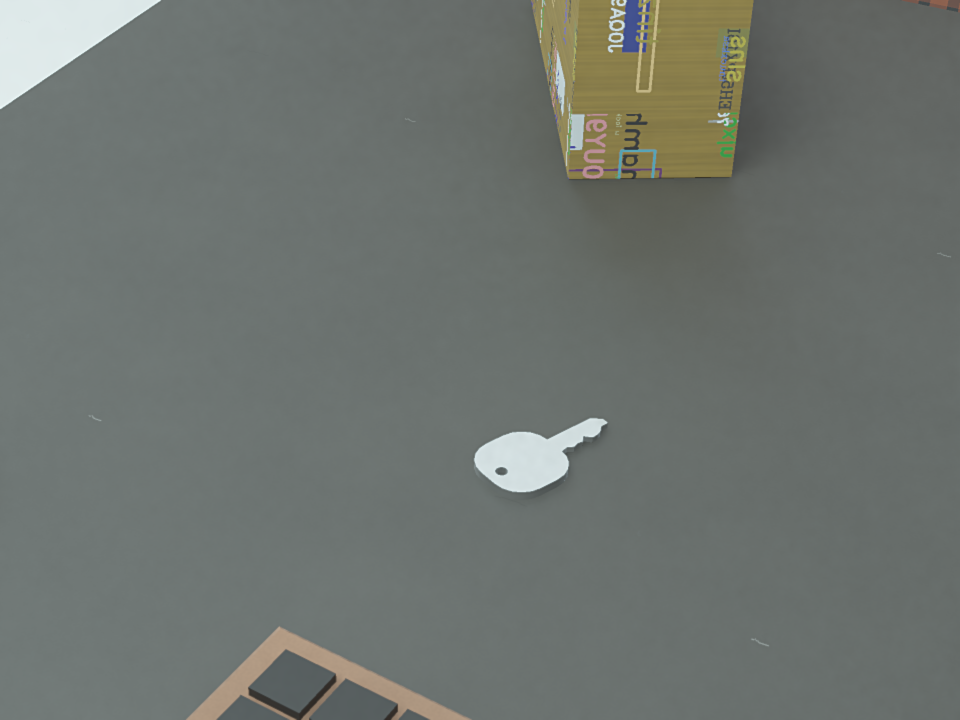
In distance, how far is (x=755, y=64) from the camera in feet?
2.53

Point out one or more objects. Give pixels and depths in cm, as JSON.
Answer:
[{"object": "key", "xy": [531, 460], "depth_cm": 54.3}]

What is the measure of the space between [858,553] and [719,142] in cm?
21.7

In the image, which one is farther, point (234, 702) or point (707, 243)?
point (707, 243)

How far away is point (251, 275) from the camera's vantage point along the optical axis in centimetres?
62.8

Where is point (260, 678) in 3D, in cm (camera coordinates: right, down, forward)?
(-5.6, 8.1, 44.9)

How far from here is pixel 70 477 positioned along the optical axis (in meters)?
0.54

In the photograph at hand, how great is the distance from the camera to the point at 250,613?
491mm

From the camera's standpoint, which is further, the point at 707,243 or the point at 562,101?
the point at 562,101

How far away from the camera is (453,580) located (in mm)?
504

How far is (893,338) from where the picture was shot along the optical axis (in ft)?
1.99

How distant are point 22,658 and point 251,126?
0.30 metres

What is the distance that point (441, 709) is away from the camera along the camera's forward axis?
1.462 feet

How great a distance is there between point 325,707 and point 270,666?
20mm

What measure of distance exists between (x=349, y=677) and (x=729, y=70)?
1.019 ft

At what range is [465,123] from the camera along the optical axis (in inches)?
28.40

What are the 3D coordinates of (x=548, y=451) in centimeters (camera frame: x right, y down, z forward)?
(2.1, 2.8, 54.7)

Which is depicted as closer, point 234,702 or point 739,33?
point 234,702
